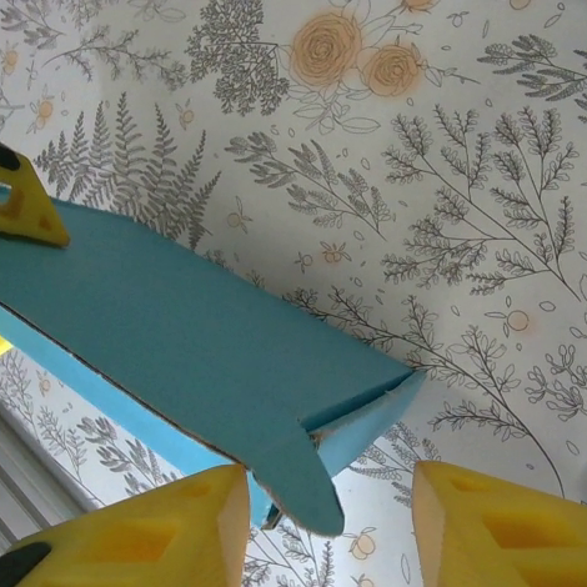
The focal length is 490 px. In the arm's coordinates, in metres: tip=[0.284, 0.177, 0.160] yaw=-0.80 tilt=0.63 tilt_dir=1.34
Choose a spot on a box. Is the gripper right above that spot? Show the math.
Box: at (205, 365)
Where the gripper would land: (442, 395)
Gap right in the picture ≈ -0.051 m
Gap up in the picture ≈ 0.021 m
Picture right, in the arm's axes = (cos(yaw), sin(yaw)) = (cos(-0.80), sin(-0.80)) = (0.697, -0.717)
Picture up, in the arm's axes = (-sin(yaw), cos(yaw)) = (0.717, 0.697)
Move = gap right × picture right + gap up × picture up = -0.051 × (0.697, -0.717) + 0.021 × (0.717, 0.697) = (-0.020, 0.051) m
Goal = tip + move = (0.284, 0.177) + (-0.020, 0.051) = (0.264, 0.228) m
Distance to move = √((-0.020)² + 0.051²) = 0.055 m
Lined up (within 0.02 m)? 0.055 ≥ 0.02, so no
